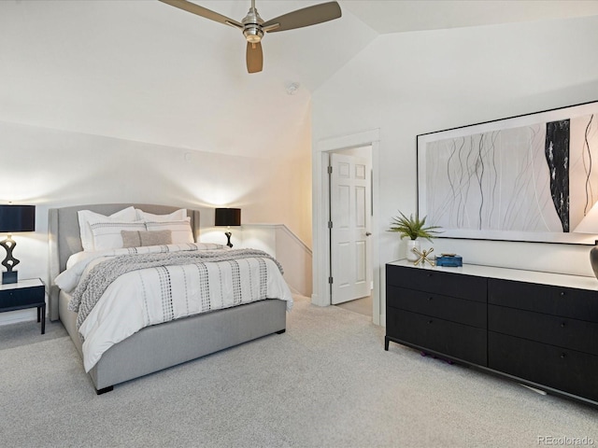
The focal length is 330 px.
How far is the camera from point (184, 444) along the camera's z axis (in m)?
1.71

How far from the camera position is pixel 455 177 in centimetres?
288

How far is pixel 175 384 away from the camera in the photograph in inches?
91.7

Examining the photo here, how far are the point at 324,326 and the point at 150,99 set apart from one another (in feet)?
10.8

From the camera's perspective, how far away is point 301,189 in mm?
6191

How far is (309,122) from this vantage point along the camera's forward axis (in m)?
5.11

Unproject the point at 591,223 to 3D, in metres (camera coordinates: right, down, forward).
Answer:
(1.90, 0.00, 2.14)

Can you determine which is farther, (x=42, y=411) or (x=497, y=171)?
(x=497, y=171)

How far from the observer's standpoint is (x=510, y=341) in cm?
218

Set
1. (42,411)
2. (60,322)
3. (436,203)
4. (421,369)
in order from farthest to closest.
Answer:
(60,322), (436,203), (421,369), (42,411)

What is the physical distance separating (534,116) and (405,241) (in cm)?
146

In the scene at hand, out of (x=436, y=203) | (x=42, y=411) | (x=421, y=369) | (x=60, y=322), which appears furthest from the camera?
(x=60, y=322)

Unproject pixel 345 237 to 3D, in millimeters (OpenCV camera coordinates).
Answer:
(620, 181, 4414)

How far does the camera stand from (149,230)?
4.07 m

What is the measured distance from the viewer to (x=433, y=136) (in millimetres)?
3027

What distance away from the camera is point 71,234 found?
3809 millimetres

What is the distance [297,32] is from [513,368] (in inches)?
134

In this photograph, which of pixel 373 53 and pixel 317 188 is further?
pixel 317 188

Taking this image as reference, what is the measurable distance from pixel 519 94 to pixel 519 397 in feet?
7.14

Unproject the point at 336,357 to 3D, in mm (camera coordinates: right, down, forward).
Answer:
(314, 1111, 2730)

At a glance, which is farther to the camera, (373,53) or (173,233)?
(173,233)

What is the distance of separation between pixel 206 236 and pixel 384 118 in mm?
3111

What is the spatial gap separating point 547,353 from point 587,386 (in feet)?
0.76
